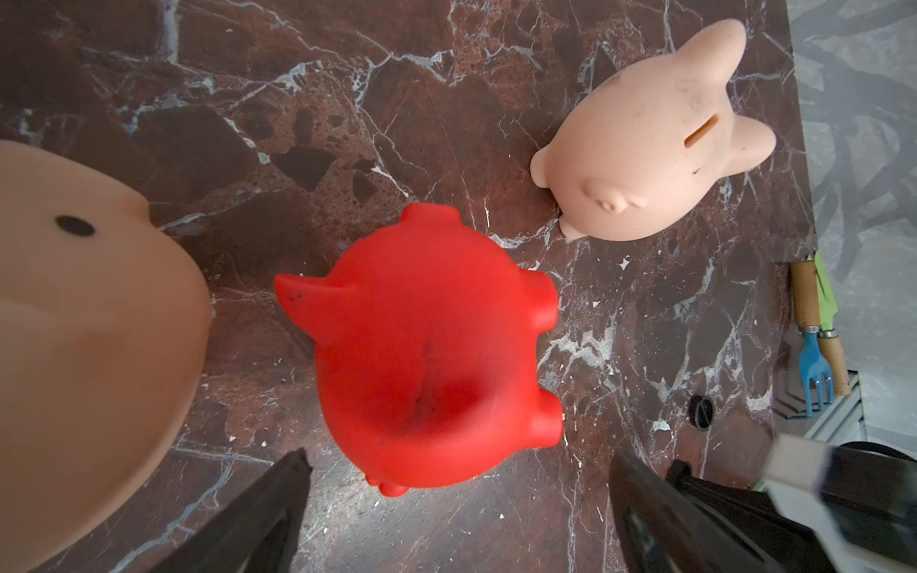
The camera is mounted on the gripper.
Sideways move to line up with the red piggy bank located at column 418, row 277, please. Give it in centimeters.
1.3 cm left
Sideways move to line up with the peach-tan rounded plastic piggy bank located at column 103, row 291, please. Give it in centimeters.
9.5 cm left
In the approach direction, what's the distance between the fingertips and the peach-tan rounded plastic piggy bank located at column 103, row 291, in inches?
0.5 in
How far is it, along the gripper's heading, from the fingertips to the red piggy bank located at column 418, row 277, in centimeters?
3.9 cm
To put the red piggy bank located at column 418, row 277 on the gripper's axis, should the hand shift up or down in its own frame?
up
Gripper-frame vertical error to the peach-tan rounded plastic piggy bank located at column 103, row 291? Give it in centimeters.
4.8 cm up
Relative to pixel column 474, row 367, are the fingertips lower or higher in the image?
lower
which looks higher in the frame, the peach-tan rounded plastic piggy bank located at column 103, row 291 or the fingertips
the peach-tan rounded plastic piggy bank located at column 103, row 291
